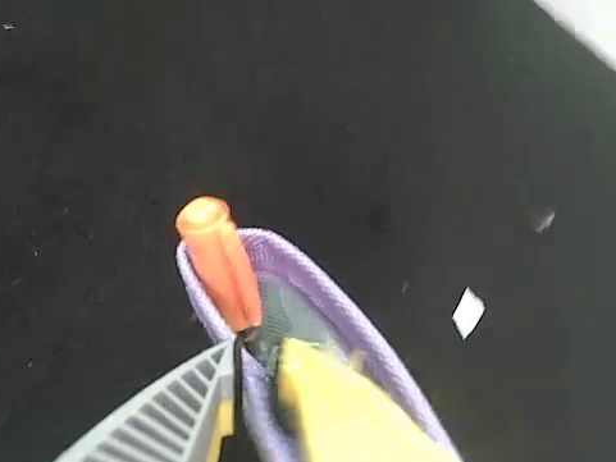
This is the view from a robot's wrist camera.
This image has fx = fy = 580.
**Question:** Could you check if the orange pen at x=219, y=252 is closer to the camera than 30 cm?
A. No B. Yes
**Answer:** B

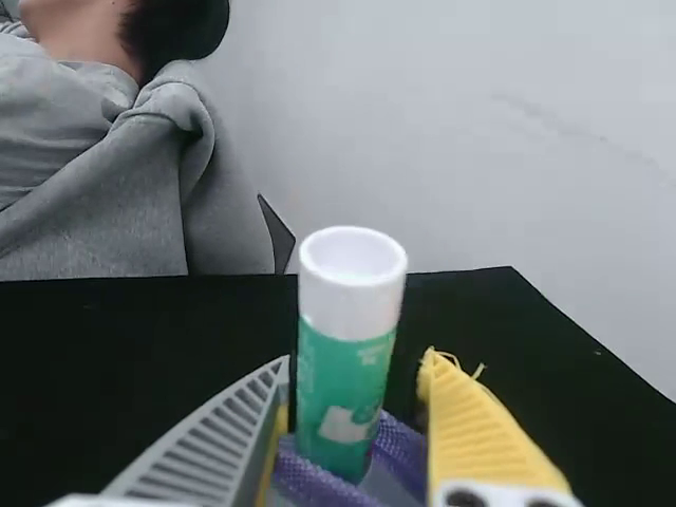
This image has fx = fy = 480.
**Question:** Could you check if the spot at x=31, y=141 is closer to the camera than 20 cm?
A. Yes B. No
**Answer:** B

